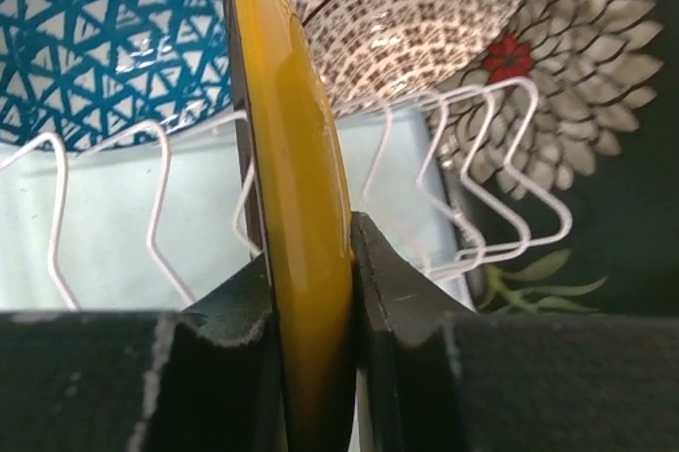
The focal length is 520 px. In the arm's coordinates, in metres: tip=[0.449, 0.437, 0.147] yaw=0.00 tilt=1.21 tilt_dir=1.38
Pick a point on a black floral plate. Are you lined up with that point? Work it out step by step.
Black floral plate: at (630, 34)
Where the gripper would land if lowered vertically: (218, 259)
Offset right in the picture: about 0.134 m
Offset up in the picture: about 0.086 m
Picture right, in the arm's axes = (cos(yaw), sin(yaw)) = (cos(0.00), sin(0.00)) = (1.000, 0.000)
Picture up, in the arm's axes = (-sin(yaw), cos(yaw)) = (0.000, 1.000)
Move = offset right * picture right + offset up * picture up = 0.134 * (1.000, 0.000) + 0.086 * (0.000, 1.000) = (0.134, 0.086) m
Target = tip + move = (0.449, 0.437) + (0.134, 0.086) = (0.583, 0.523) m
Length of the move = sqrt(0.134^2 + 0.086^2) = 0.159 m
Lined up (within 0.02 m)? 0.159 >= 0.02, so no
